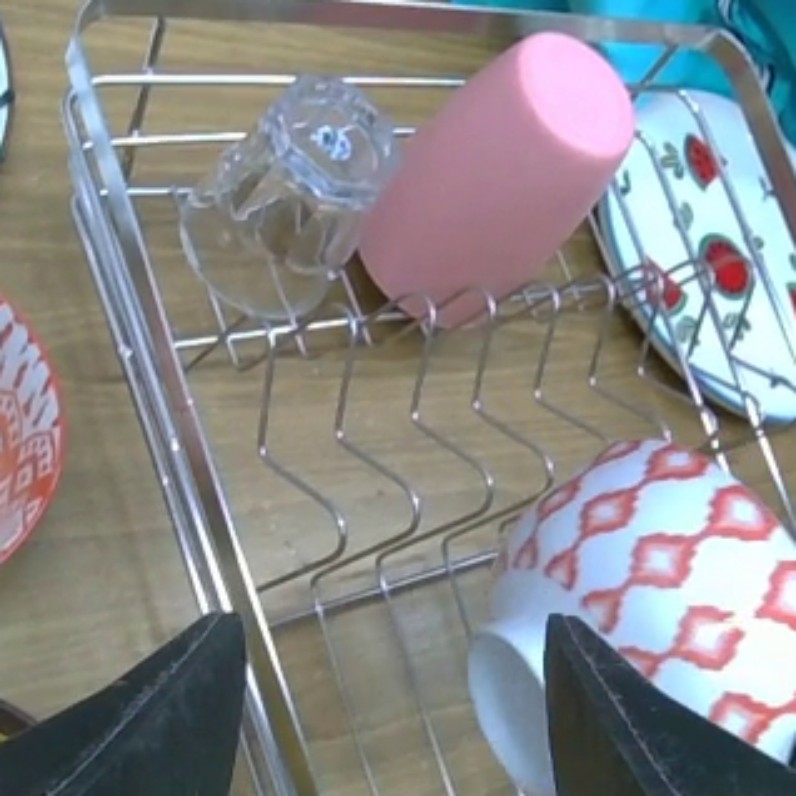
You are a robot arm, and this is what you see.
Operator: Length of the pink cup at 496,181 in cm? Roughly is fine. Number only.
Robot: 12
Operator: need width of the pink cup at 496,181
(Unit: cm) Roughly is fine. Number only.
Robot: 7
